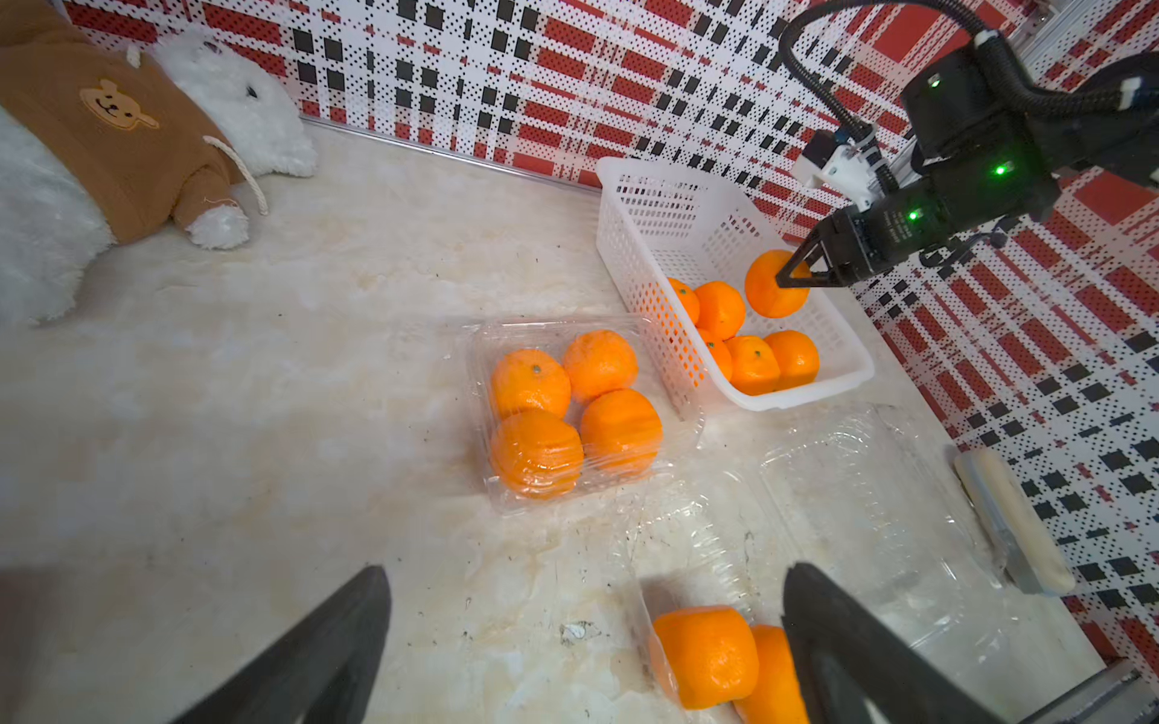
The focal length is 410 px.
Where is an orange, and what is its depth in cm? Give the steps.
Location: (768, 291)
Opposite edges: (760, 255), (787, 316)
Size in pixels = √((787 − 760)² + (316 − 255)²) = 67 px
Real size ≈ 7.5 cm
Depth = focal length × real size / size in pixels = 410 × 7.5 / 67 = 45.9 cm
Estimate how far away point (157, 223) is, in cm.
32.7
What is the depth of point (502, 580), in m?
0.305
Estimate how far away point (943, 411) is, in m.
0.708
